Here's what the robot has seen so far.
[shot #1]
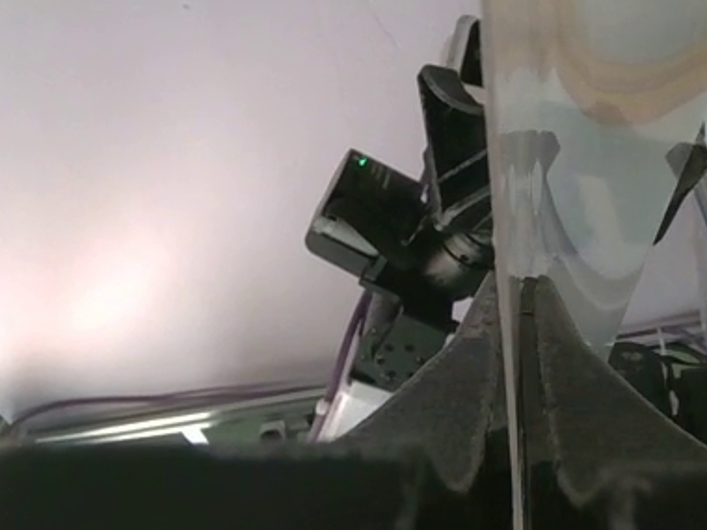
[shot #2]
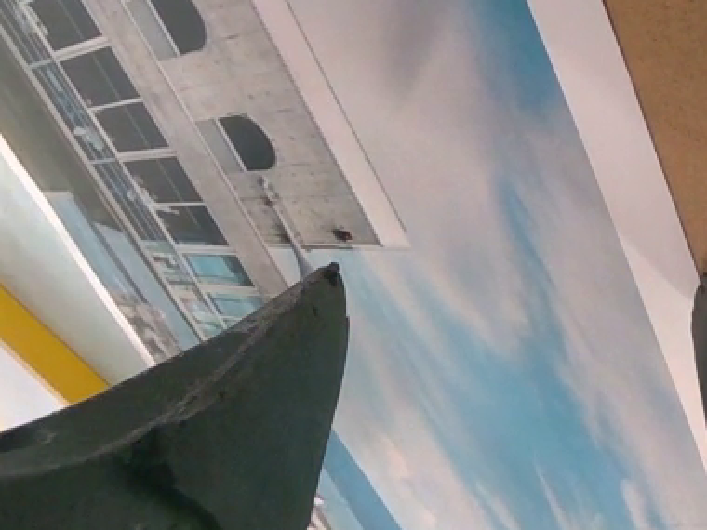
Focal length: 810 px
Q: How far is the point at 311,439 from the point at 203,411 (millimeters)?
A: 43 millimetres.
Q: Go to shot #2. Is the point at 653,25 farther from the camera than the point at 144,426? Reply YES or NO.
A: YES.
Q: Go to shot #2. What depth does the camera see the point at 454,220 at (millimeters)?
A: 179 millimetres.
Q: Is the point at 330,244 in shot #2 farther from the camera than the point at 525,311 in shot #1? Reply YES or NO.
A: YES.
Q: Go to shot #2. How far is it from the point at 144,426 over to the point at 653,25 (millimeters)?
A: 90 millimetres.
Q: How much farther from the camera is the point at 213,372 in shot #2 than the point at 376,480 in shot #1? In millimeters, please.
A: 68 millimetres.
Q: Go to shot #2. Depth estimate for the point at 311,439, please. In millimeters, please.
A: 130 millimetres.
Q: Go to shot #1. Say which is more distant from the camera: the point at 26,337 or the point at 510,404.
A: The point at 26,337.
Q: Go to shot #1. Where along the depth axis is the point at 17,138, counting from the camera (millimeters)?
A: 878 millimetres.
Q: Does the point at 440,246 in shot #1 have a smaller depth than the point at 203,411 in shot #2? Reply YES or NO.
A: NO.
